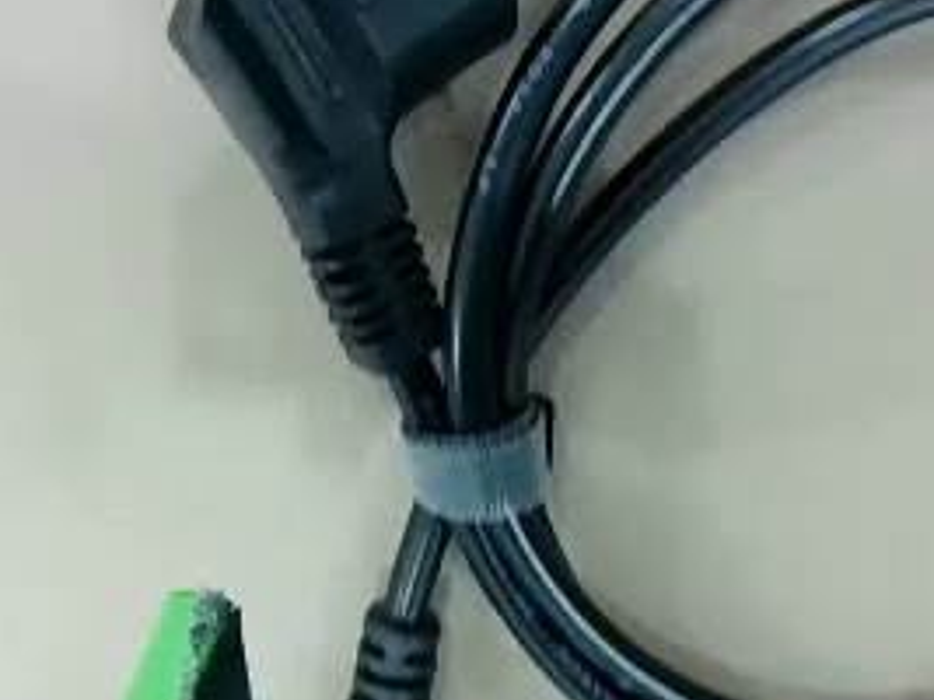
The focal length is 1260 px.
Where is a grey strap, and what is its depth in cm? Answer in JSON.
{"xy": [470, 477], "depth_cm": 16.2}
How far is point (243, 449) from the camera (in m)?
0.182
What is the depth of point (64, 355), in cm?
17.8
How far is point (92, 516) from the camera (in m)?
0.185
